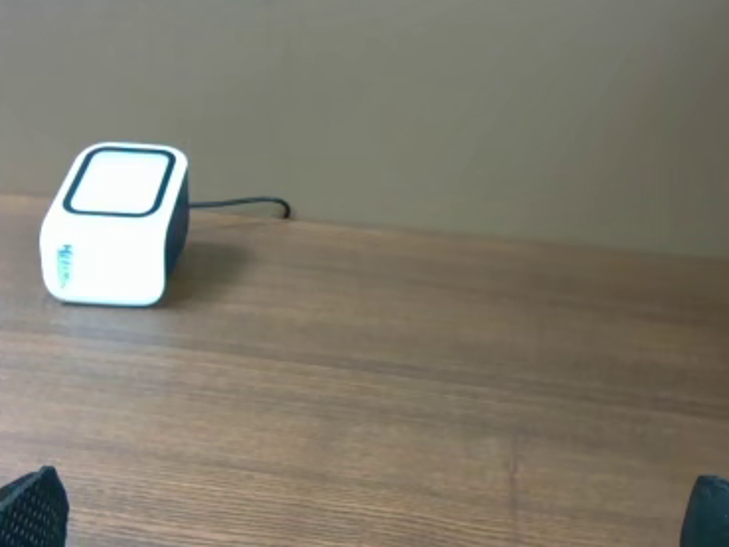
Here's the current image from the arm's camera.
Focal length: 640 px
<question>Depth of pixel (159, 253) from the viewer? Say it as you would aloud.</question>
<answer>eighteen inches</answer>
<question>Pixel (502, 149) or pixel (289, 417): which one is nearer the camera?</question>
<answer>pixel (289, 417)</answer>
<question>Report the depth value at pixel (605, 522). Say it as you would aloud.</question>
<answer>thirteen inches</answer>
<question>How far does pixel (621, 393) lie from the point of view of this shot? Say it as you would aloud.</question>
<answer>seventeen inches</answer>
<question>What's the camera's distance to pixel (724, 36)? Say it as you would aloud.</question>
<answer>twenty-one inches</answer>
